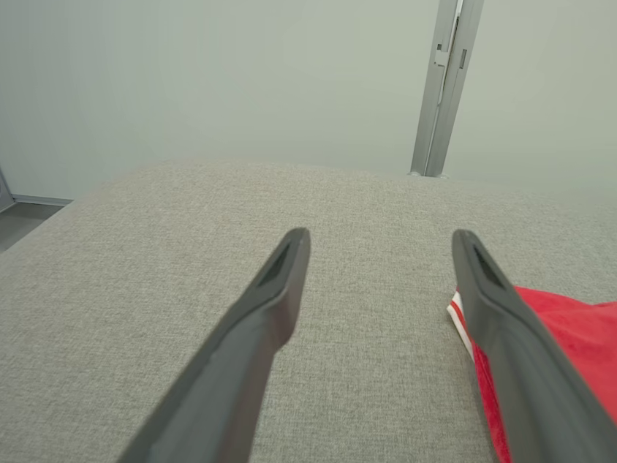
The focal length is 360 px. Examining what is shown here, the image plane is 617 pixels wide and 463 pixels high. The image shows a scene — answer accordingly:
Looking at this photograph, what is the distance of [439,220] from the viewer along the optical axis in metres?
0.349

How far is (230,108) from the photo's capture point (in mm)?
767

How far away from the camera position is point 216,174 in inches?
17.62

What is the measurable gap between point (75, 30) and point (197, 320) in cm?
75.3

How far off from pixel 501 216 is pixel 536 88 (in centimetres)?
44.4

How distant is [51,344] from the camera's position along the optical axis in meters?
0.246

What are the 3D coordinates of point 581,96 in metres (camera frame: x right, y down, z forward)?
(0.543, -0.272, 0.615)

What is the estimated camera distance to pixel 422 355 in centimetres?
22.2

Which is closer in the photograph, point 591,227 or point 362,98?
point 591,227

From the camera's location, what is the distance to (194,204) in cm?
38.1

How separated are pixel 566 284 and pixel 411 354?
160 millimetres

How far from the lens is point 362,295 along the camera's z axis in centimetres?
26.5

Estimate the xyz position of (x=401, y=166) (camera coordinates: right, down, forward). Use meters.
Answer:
(0.208, -0.146, 0.766)

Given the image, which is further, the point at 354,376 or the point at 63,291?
the point at 63,291

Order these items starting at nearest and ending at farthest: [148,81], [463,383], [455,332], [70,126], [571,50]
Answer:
[463,383], [455,332], [571,50], [148,81], [70,126]

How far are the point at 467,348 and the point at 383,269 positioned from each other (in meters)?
0.091

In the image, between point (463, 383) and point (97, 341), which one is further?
point (97, 341)

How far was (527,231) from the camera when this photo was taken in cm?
33.1

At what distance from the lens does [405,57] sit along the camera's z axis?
648 mm

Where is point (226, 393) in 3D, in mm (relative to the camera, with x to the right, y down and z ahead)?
(-14, 28, 65)

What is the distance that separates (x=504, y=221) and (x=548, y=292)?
10.8 cm

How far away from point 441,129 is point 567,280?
51.1 cm

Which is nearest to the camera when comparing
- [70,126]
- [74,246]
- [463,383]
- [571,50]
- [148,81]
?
[463,383]
